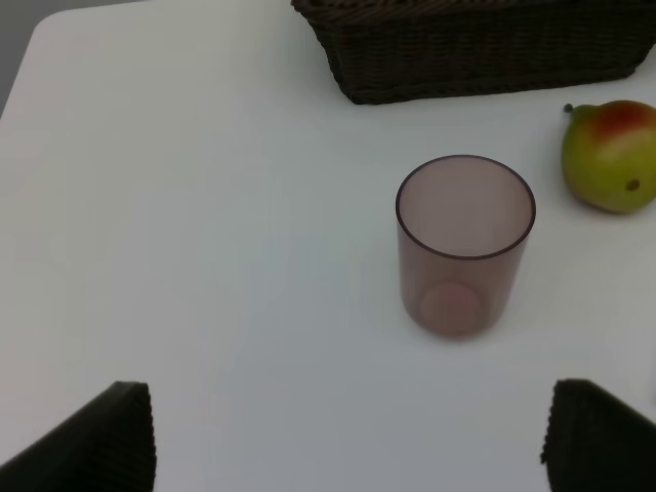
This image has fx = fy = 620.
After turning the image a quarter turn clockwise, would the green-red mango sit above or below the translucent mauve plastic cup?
below
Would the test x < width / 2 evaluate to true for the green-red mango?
no
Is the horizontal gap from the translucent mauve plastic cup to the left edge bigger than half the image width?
yes
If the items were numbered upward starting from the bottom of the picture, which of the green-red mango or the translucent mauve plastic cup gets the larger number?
the green-red mango
